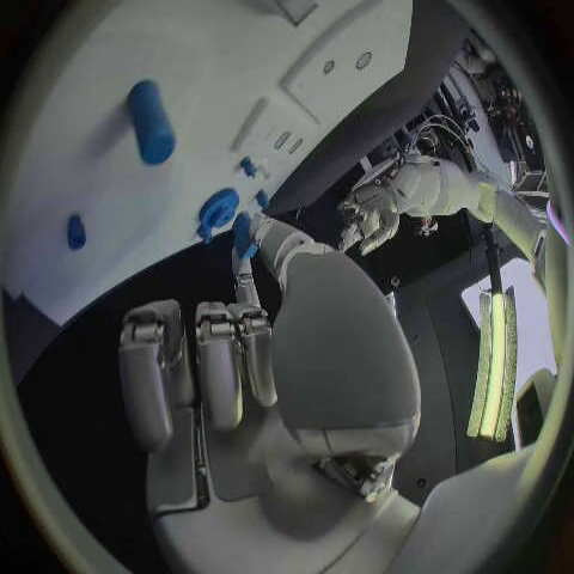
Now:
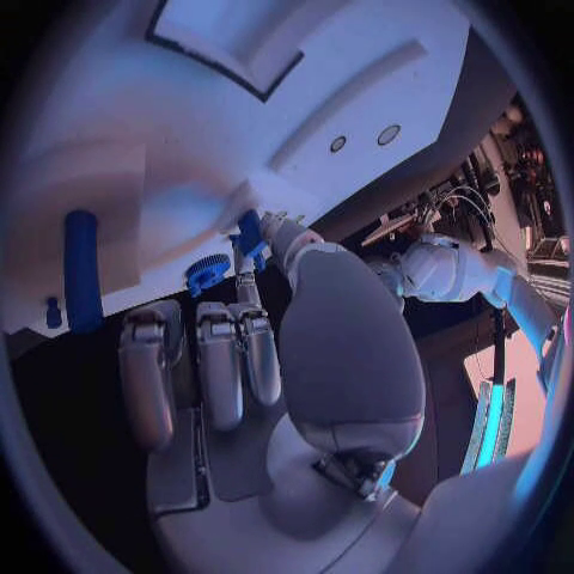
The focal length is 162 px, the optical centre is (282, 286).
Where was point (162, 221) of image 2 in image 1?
[194, 132]
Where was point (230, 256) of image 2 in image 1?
[238, 193]
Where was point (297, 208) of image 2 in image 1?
[299, 130]
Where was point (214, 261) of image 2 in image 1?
[227, 193]
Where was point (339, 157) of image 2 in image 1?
[329, 78]
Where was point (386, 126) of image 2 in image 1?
[362, 53]
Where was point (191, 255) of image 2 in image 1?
[208, 186]
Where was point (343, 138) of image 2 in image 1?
[332, 62]
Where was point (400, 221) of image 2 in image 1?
[382, 166]
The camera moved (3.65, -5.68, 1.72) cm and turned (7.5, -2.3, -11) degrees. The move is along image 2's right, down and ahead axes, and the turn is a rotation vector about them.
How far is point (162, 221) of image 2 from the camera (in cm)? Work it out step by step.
In image 1: (194, 132)
Lens distortion: too large to triangulate
Depth ~ 8.8 cm
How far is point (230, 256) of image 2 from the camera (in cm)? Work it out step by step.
In image 1: (238, 193)
Lens distortion: too large to triangulate
Depth ~ 22.0 cm
